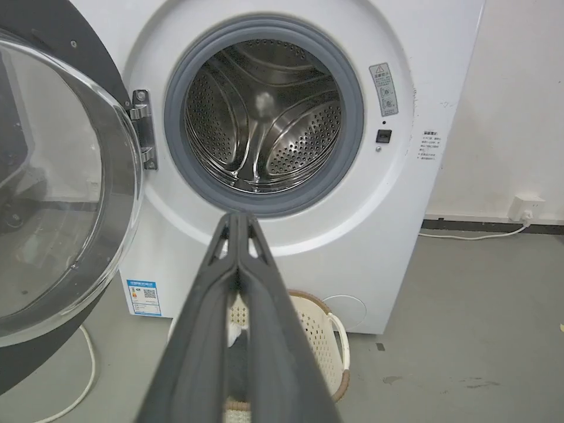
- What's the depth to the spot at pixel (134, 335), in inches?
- 26 in
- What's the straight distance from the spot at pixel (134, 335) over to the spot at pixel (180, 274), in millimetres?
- 212 mm
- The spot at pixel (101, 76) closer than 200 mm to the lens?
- no
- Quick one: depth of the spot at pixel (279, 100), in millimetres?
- 768 mm
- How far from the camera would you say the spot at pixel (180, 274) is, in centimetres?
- 61 cm
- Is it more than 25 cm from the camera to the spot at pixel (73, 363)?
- yes
